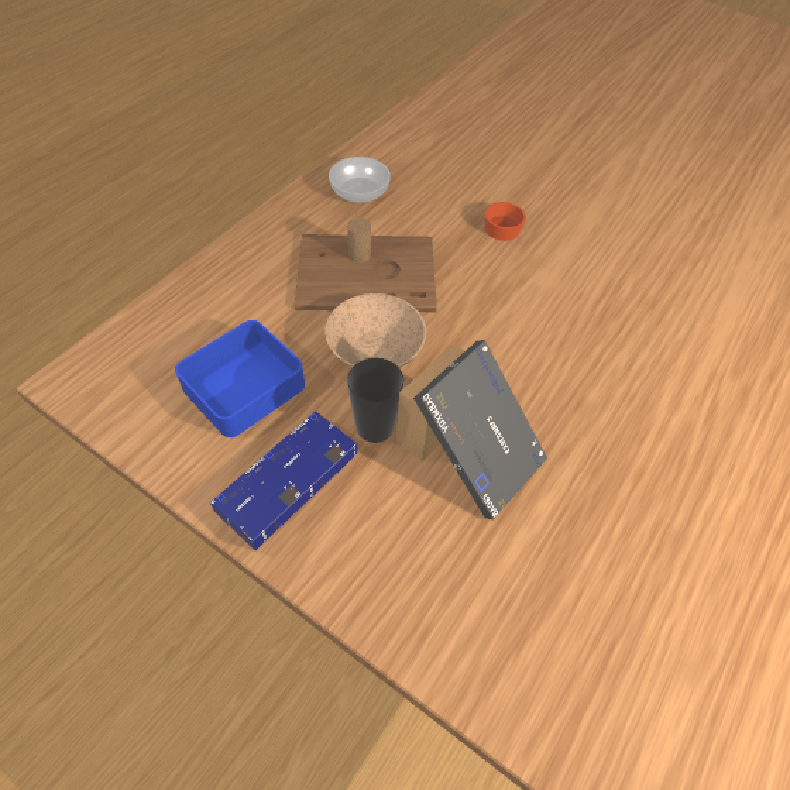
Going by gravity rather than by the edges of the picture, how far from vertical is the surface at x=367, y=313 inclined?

46°.

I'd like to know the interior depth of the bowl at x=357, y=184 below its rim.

2.7 cm.

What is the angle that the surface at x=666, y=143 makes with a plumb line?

90°.

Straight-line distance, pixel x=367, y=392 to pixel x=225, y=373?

18.7 cm.

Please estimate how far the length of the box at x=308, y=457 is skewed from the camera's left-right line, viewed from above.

49°.

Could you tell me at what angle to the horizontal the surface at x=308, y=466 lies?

0°.

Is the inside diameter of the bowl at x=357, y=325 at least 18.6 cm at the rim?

No.

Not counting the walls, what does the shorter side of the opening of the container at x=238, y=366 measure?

9.9 cm.

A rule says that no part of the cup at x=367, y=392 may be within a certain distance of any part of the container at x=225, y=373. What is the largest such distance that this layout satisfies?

7.6 cm.

